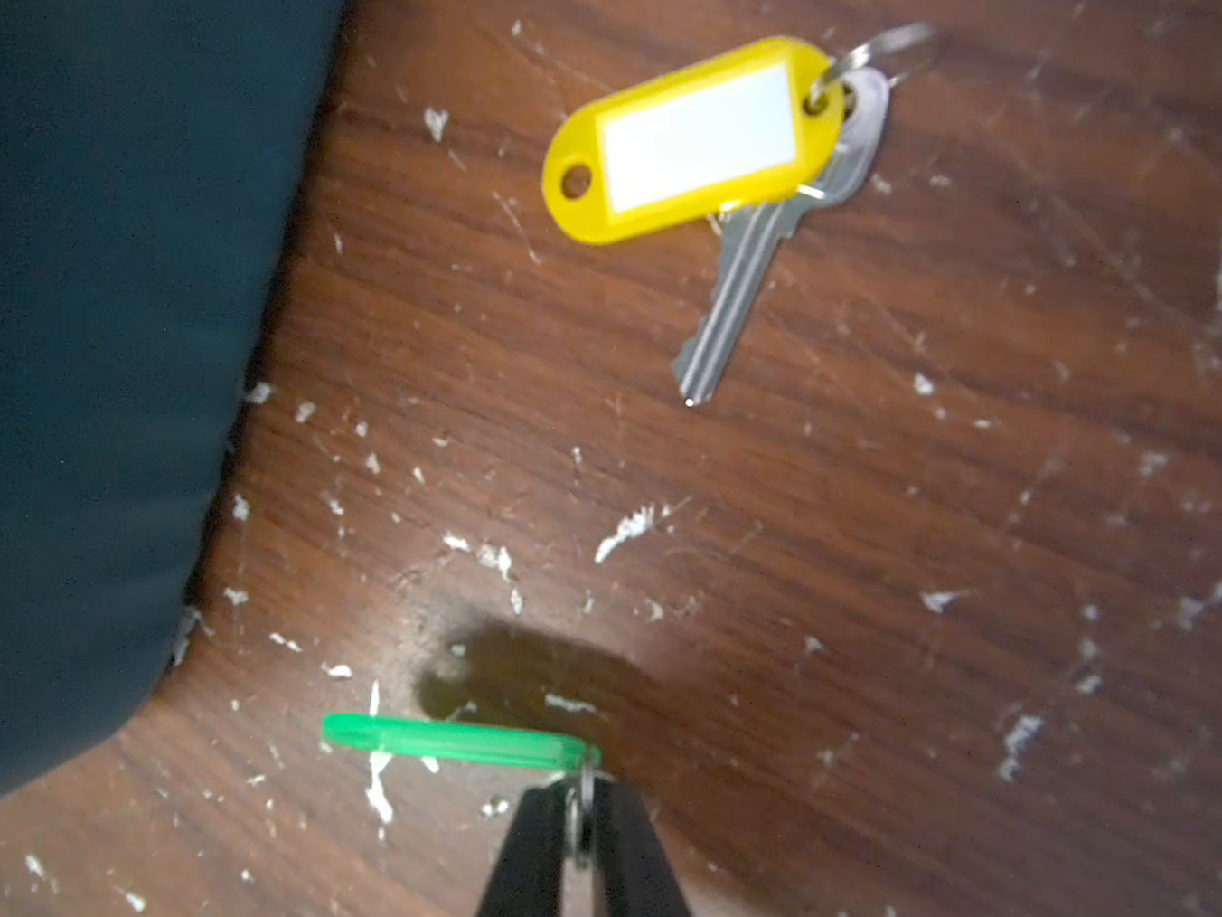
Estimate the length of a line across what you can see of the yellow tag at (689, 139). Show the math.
True size: about 2.2 cm
Opposite edges: (667, 75), (716, 212)
Apparent size = sqrt((716 - 667)^2 + (212 - 75)^2) = 145 px
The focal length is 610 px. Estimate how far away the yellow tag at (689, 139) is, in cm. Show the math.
Distance from the camera = focal length * true size / apparent size = 610 * 2.2 / 145 = 9.3 cm
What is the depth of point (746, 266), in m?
0.100
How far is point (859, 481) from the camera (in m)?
0.097
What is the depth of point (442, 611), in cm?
11.9
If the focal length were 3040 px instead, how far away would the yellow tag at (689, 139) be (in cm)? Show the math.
Distance from the camera = focal length * true size / apparent size = 3040 * 2.2 / 145 = 46.1 cm
